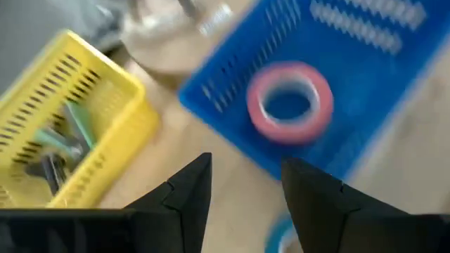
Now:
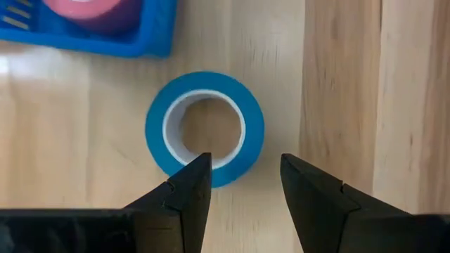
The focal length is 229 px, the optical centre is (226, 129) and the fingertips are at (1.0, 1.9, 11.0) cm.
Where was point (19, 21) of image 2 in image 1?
[219, 107]
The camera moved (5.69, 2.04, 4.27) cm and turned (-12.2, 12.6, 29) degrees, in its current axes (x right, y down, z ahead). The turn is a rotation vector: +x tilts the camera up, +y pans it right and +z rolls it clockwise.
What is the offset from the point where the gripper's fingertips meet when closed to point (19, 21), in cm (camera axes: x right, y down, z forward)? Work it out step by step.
Match in image 1: (219, 107)
Lens distortion: small
Corrected for the turn = (219, 107) rotated by (12.2, -12.6, -29) degrees = (144, 76)
Parallax in x = 144 - 19 = 125 px
Pixels from centre = 144 - 226 = -82 px
Depth = (focal length * move right - pixels from centre * move ahead) / parallax = (229 * 5.69 - (-82) * 4.27) / 125 = (1303.01 - (-350.14)) / 125 = 1653.15 / 125 = 13.2 cm
Right of the camera: about -12.1 cm
Down from the camera: about -6.3 cm
From the fingertips = (right, down, depth) - fingertips = (-12.1, -6.3, 13.2) - (1.0, 1.9, 11.0) = (-13.1, -8.2, 2.2) cm
Would the fingertips close on that exact spot? no
